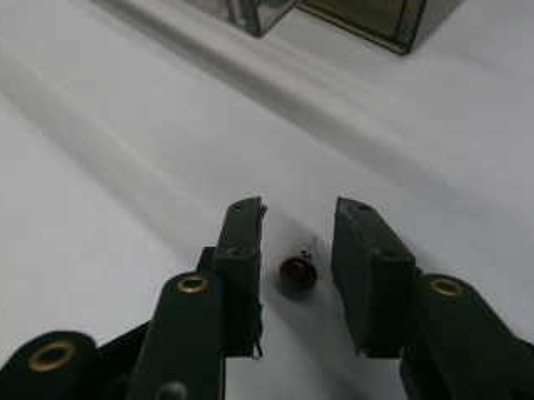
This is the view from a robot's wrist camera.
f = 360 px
Could you tell me the width of the small dark bead near <297, 270>? Use a full sentence.
=> The width across the small dark bead near <297, 270> works out to 1.1 cm.
Where along the depth axis is the small dark bead near <297, 270>, counting from the camera? Use a full sentence.
=> Seen from the camera, the small dark bead near <297, 270> lies at a depth of 11.1 cm.
